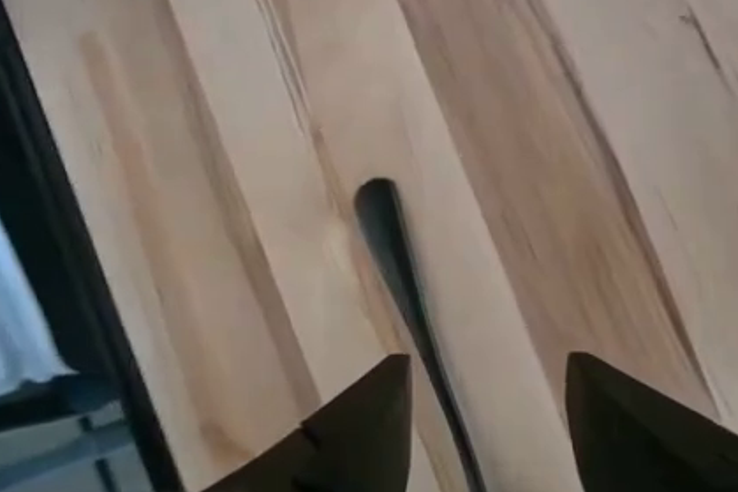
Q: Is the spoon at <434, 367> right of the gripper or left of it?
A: Left
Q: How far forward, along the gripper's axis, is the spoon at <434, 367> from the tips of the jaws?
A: 82 mm
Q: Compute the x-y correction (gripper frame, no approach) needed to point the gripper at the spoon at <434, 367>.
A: Left: 14 mm, then down: 44 mm
